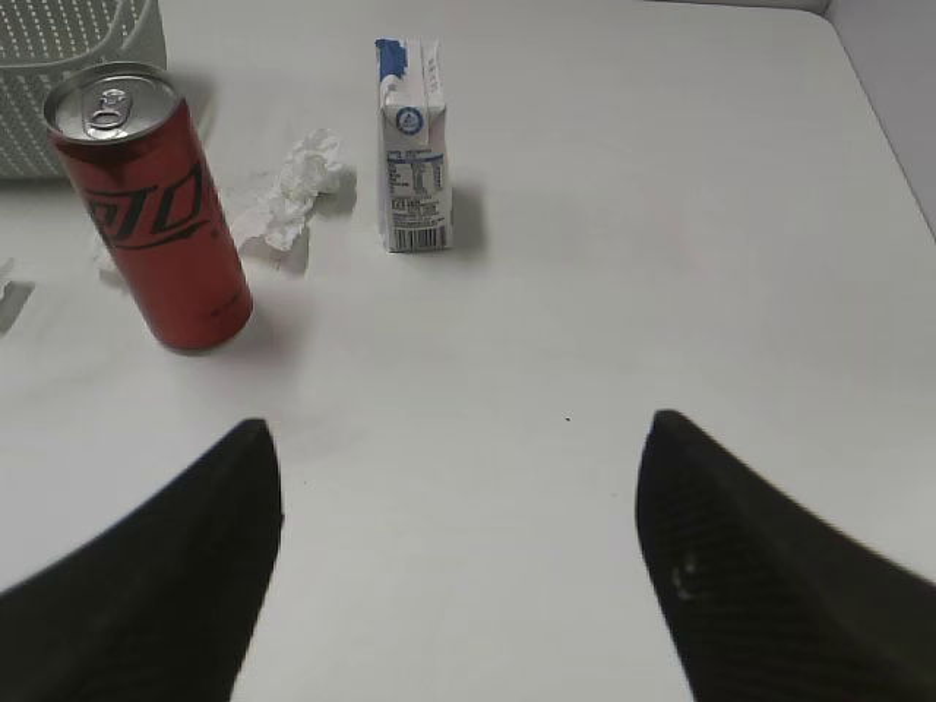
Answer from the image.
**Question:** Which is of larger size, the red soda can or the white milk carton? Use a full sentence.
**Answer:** The bigger of the two, the red soda can or the white milk carton, is the red soda can.

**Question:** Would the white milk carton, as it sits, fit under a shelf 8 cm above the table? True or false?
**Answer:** False.

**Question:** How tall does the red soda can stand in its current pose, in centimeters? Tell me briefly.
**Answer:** The red soda can stands 13.8 cm high.

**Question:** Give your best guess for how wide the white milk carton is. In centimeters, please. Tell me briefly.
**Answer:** Measured across, the white milk carton comes to 3.3 cm.

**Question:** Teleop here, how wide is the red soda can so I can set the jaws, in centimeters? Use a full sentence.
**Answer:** The width across the red soda can works out to 5.2 cm.

